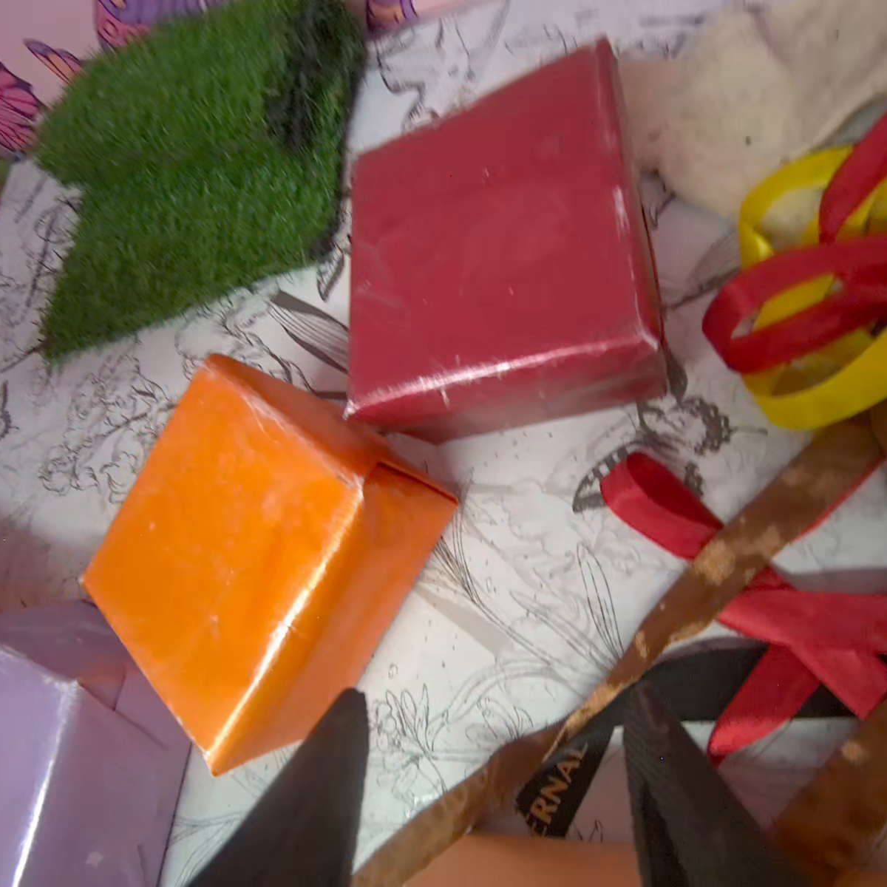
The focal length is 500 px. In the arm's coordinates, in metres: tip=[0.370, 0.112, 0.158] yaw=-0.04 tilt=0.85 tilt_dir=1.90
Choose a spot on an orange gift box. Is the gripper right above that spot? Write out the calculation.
Orange gift box: pixel (276, 528)
Where the gripper would land: (618, 654)
Offset right in the image ≈ -0.131 m
Offset up in the image ≈ 0.049 m
Image right, in the arm's axes = (cos(yaw), sin(yaw)) = (cos(-0.04), sin(-0.04)) = (0.999, -0.040)
Image up, in the arm's axes = (-sin(yaw), cos(yaw)) = (0.040, 0.999)
Move = offset right × image right + offset up × image up = -0.131 × (0.999, -0.040) + 0.049 × (0.040, 0.999) = (-0.129, 0.054) m
New position = tip + move = (0.370, 0.112) + (-0.129, 0.054) = (0.241, 0.166) m
Distance to move = √((-0.129)² + 0.054²) = 0.140 m
Lined up (within 0.02 m)? 0.140 ≥ 0.02, so no
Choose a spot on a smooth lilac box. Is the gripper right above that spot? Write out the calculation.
Smooth lilac box: pixel (44, 762)
Where the gripper would land: (618, 654)
Offset right in the image ≈ -0.266 m
Offset up in the image ≈ -0.050 m
Image right, in the arm's axes = (cos(yaw), sin(yaw)) = (cos(-0.04), sin(-0.04)) = (0.999, -0.040)
Image up, in the arm's axes = (-sin(yaw), cos(yaw)) = (0.040, 0.999)
Move = offset right × image right + offset up × image up = -0.266 × (0.999, -0.040) + (-0.050) × (0.040, 0.999) = (-0.268, -0.039) m
New position = tip + move = (0.370, 0.112) + (-0.268, -0.039) = (0.102, 0.073) m
Distance to move = √((-0.268)² + (-0.039)²) = 0.271 m
Lined up (within 0.02 m)? 0.271 ≥ 0.02, so no
